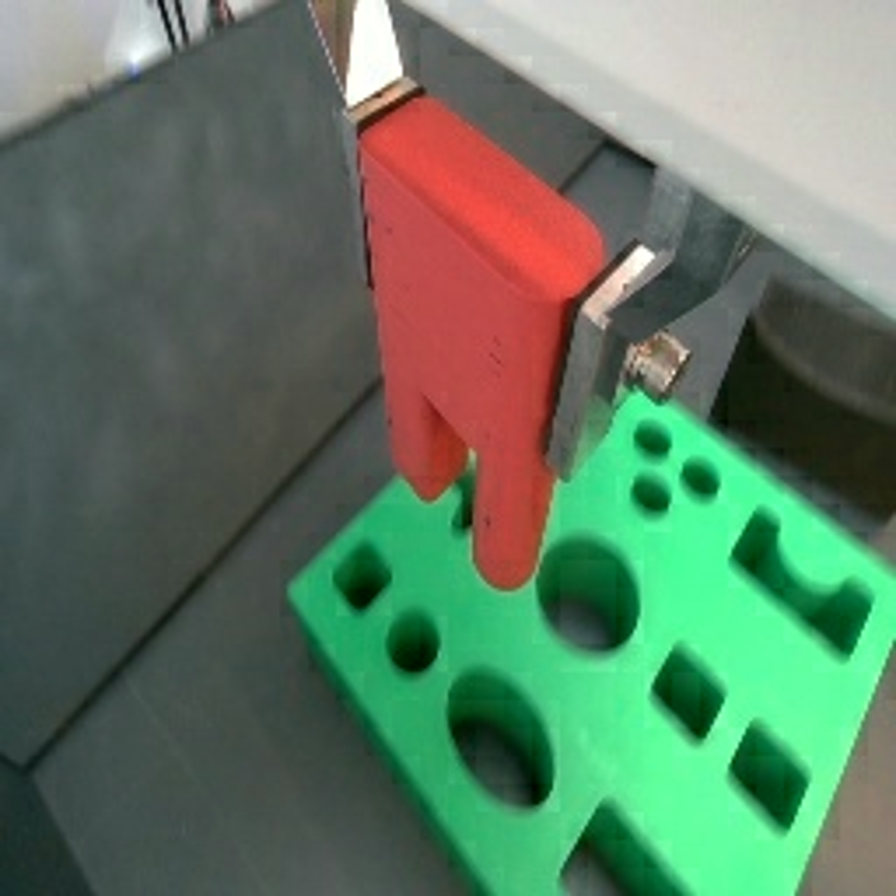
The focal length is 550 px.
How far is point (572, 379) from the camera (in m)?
0.116
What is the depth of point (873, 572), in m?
0.282
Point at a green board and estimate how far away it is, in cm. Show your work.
Location: (708, 638)
Edge pixels: (421, 803), (829, 526)
Size in pixels = √((829 - 421)² + (803 - 526)²) = 493 px
Physical size ≈ 24.3 cm
Distance = focal length · physical size / size in pixels = 550 · 24.3 / 493 = 27.1 cm
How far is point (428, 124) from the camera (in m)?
0.133
